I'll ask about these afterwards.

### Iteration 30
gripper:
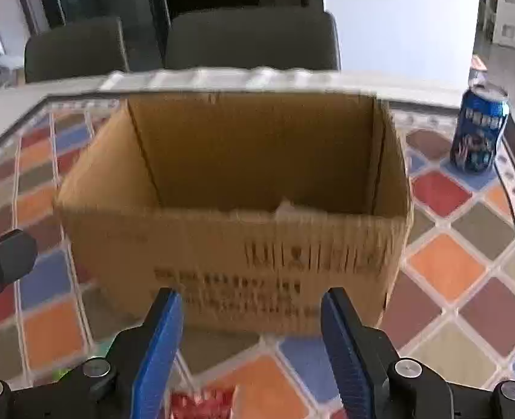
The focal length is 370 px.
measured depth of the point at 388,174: 26.5cm
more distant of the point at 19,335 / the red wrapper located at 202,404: the point at 19,335
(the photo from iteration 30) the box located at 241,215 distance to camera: 20.0cm

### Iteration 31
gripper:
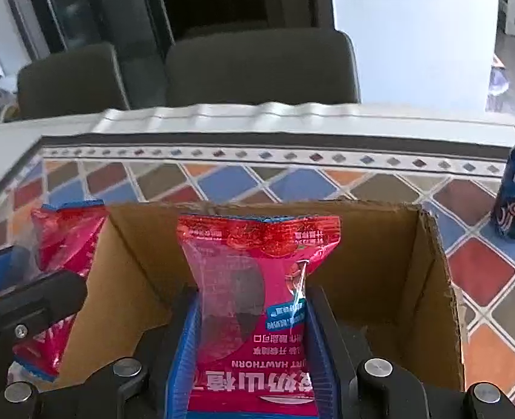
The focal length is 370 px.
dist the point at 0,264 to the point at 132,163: 45.1cm
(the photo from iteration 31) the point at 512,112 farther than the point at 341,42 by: 115.1cm
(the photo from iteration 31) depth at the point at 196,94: 68.5cm
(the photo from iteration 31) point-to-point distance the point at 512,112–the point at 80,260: 228.9cm
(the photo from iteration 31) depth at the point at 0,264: 14.5cm
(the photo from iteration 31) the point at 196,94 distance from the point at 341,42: 28.9cm
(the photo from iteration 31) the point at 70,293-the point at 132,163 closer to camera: the point at 70,293
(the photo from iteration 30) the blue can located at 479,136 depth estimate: 38.4cm
